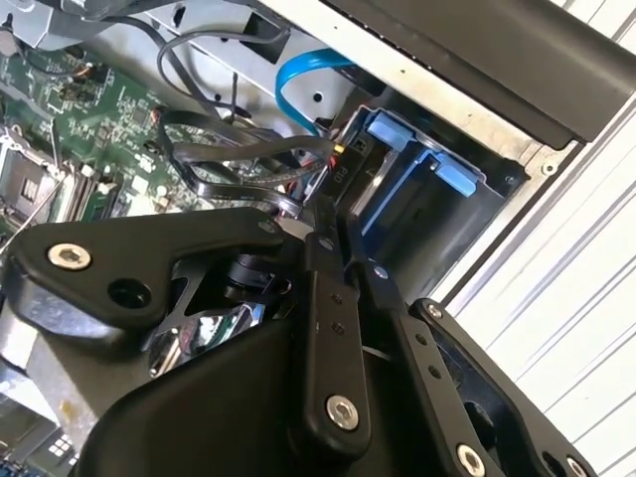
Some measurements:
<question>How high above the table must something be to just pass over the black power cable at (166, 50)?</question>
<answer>11.6 cm.</answer>
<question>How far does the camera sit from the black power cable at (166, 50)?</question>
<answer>22.5 cm.</answer>
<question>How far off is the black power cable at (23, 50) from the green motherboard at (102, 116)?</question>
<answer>8.4 cm.</answer>
